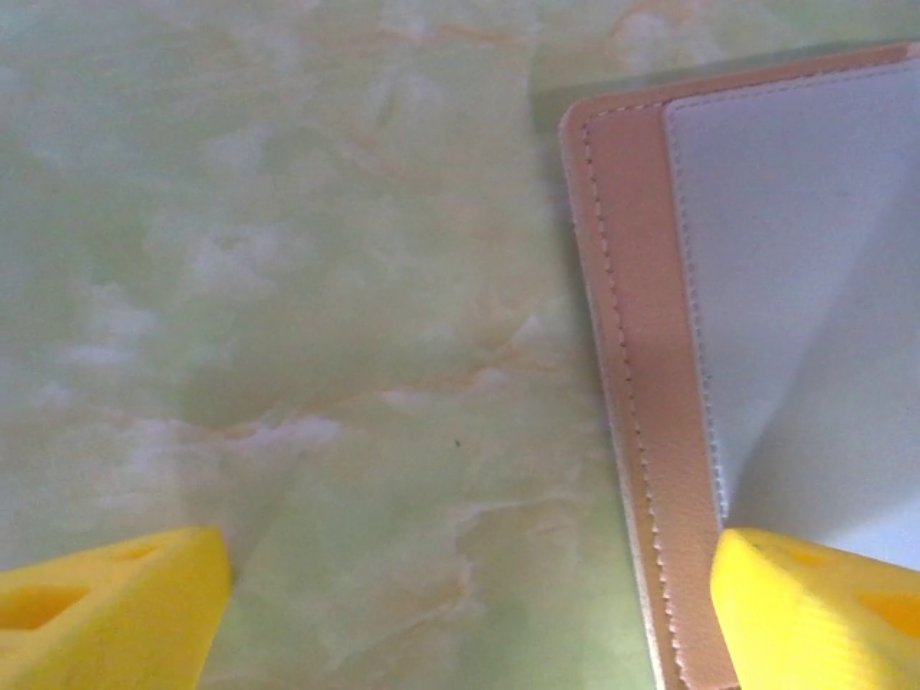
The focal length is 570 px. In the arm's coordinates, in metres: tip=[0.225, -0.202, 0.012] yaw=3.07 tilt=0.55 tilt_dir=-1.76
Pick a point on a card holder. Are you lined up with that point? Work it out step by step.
Card holder: at (745, 204)
Going straight down, the gripper lands at: (466, 518)
Error right in the picture ≈ 0.047 m
Error up in the picture ≈ 0.055 m
Picture right, in the arm's axes = (cos(yaw), sin(yaw)) = (cos(3.07), sin(3.07)) = (-0.997, 0.072)
Picture up, in the arm's axes = (-sin(yaw), cos(yaw)) = (-0.072, -0.997)
Move = error right × picture right + error up × picture up = 0.047 × (-0.997, 0.072) + 0.055 × (-0.072, -0.997) = (-0.051, -0.051) m
New position = tip + move = (0.225, -0.202) + (-0.051, -0.051) = (0.174, -0.253) m
Length of the move = √((-0.051)² + (-0.051)²) = 0.072 m
Lined up (within 0.02 m)? 0.072 ≥ 0.02, so no
